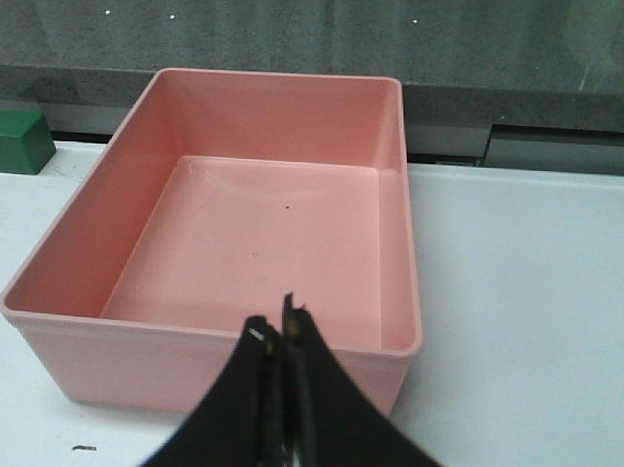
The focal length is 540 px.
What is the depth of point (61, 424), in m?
0.366
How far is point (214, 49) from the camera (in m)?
0.597
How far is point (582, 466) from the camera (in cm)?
33.6
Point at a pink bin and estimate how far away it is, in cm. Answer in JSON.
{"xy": [197, 341], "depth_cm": 29.9}
